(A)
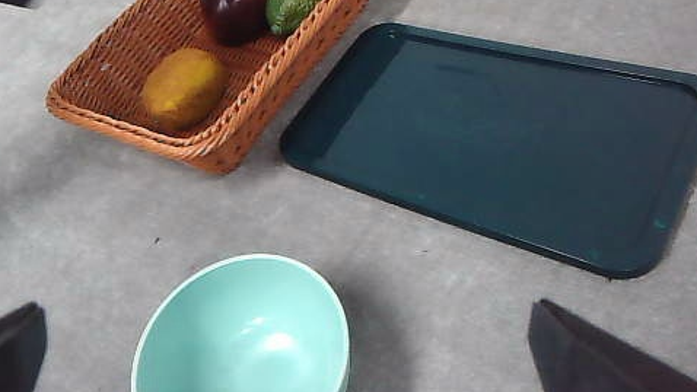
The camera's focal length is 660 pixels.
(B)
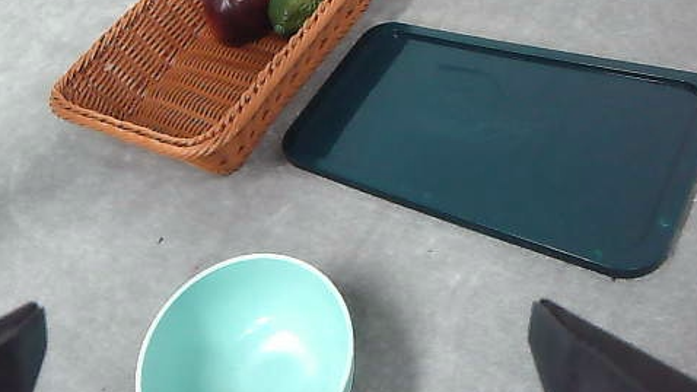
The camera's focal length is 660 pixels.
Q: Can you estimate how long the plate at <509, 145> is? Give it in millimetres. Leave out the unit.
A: 269
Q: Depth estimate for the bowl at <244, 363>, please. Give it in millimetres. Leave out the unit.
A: 388
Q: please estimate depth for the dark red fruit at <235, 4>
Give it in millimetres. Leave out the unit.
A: 552
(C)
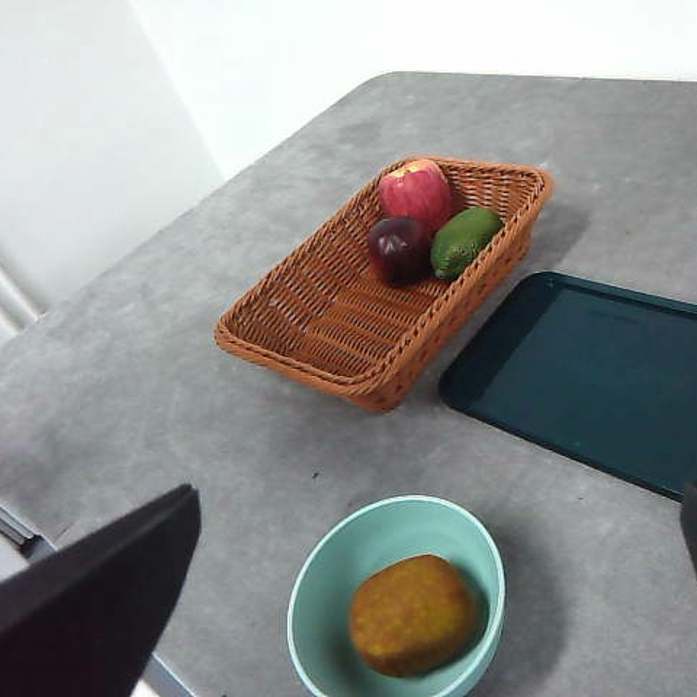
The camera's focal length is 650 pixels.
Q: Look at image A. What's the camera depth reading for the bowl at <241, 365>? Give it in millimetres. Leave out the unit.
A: 388
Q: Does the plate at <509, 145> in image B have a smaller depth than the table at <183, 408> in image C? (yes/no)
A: Yes
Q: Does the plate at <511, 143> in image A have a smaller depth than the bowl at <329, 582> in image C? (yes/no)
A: No
